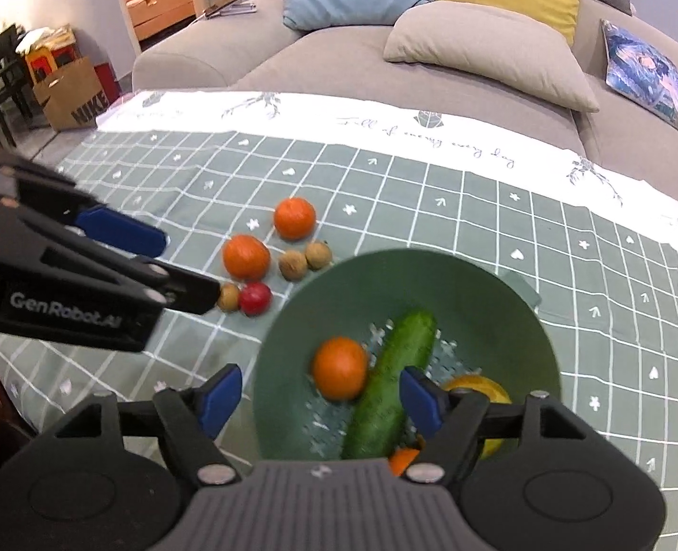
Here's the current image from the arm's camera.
Question: Identify the one closer to the camera: the spot at (x=178, y=283) or the spot at (x=458, y=30).
Answer: From the camera's viewpoint, the closer of the spot at (x=178, y=283) and the spot at (x=458, y=30) is the spot at (x=178, y=283).

Question: Camera-to-spot at (x=277, y=96) range?
Answer: Measured from the camera, the spot at (x=277, y=96) is 563 mm away.

Question: Which of these two is further from the camera: the spot at (x=61, y=116), the spot at (x=593, y=282)?
Answer: Given the spot at (x=61, y=116) and the spot at (x=593, y=282), the farther one from the lens is the spot at (x=61, y=116).

Question: distance camera the spot at (x=613, y=196)
Answer: From the viewpoint of this photo, the spot at (x=613, y=196) is 405 mm away.

Question: Tell me how far into the scene the spot at (x=534, y=357) sits, measured from the camera.
Answer: From where the picture was taken, the spot at (x=534, y=357) is about 210 mm away.

